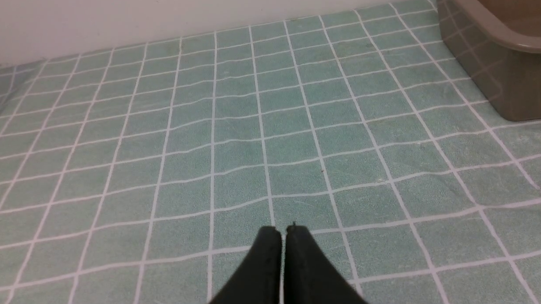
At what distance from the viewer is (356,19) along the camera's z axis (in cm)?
53.8

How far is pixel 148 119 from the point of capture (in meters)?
0.428

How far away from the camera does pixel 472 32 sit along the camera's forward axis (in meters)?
0.348

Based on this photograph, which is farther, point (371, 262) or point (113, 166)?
point (113, 166)

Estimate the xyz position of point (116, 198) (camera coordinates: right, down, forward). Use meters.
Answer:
(-0.132, 0.040, 0.343)

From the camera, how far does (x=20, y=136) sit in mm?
433

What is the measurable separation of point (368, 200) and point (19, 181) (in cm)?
31.9

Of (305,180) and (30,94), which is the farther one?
(30,94)

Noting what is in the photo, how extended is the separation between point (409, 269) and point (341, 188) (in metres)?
0.084

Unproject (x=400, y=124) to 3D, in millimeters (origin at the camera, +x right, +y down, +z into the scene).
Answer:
(120, -26, 368)

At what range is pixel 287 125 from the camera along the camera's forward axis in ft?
1.273

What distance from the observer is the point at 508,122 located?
34.9 centimetres

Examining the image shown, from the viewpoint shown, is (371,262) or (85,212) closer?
(371,262)

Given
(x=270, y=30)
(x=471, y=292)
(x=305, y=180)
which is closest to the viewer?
(x=471, y=292)

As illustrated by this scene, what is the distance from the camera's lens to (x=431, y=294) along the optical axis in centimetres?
24.3

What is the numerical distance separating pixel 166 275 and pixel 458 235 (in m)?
0.203

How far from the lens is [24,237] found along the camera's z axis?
32.2 cm

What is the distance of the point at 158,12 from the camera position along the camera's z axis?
547 millimetres

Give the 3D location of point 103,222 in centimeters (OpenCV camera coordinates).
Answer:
(-13.6, 5.7, 32.5)

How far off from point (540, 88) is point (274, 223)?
23.4 centimetres

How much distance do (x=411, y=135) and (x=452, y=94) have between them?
77 mm

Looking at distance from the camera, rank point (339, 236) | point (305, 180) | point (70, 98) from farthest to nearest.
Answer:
point (70, 98) → point (305, 180) → point (339, 236)

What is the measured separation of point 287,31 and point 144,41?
20.6 centimetres
